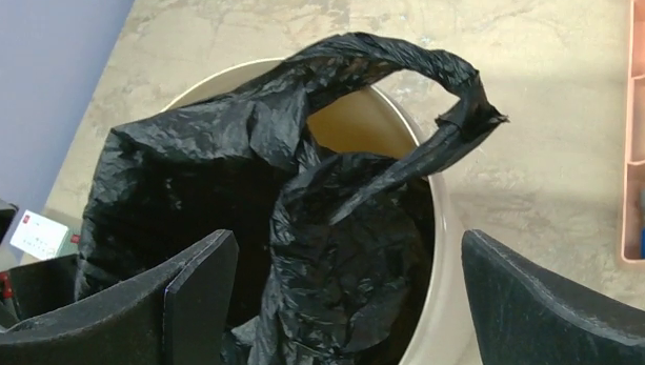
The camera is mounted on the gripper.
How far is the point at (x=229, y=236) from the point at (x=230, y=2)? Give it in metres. about 0.648 m
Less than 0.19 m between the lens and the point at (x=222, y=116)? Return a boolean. false
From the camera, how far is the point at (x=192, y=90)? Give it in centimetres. about 31.4 cm
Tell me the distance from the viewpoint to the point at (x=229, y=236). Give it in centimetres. about 14.4 cm
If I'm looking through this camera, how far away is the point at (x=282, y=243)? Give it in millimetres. about 176 mm
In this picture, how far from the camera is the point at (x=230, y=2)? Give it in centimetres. about 71.2 cm
